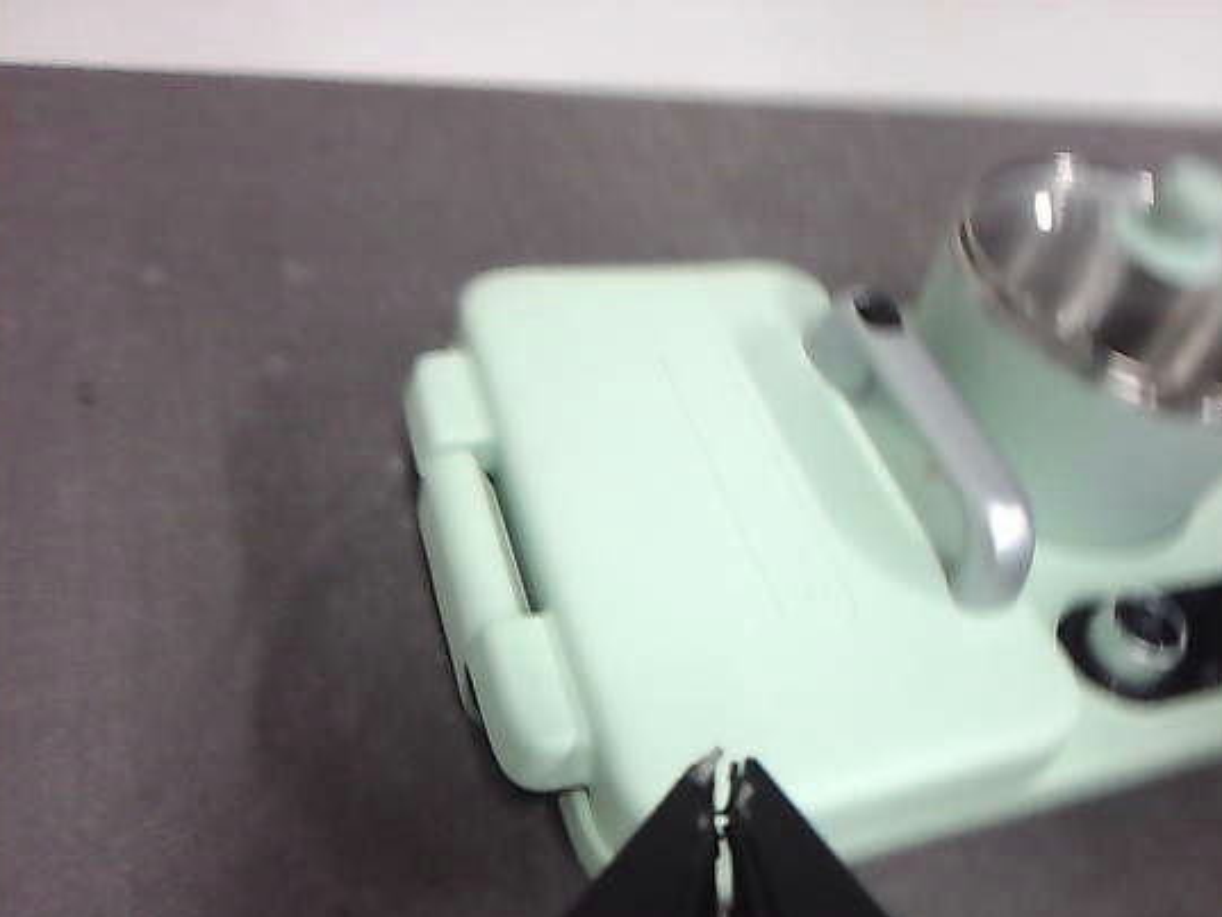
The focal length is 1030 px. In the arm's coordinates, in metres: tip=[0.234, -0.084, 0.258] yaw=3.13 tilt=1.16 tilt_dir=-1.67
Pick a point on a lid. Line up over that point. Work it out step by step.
Lid: pixel (1125, 267)
Where the gripper would land: below the image
Error right in the image ≈ 0.175 m
Error up in the image ≈ 0.300 m
Image right, in the arm's axes = (cos(yaw), sin(yaw)) = (cos(3.13), sin(3.13)) = (-1.000, 0.012)
Image up, in the arm's axes = (-sin(yaw), cos(yaw)) = (-0.012, -1.000)
Move = error right * image right + error up * image up = 0.175 * (-1.000, 0.012) + 0.300 * (-0.012, -1.000) = (-0.179, -0.298) m
New position = tip + move = (0.234, -0.084) + (-0.179, -0.298) = (0.055, -0.382) m
Length of the move = sqrt((-0.179)^2 + (-0.298)^2) = 0.348 m
Already lined up (within 0.02 m)? 0.348 >= 0.02, so no
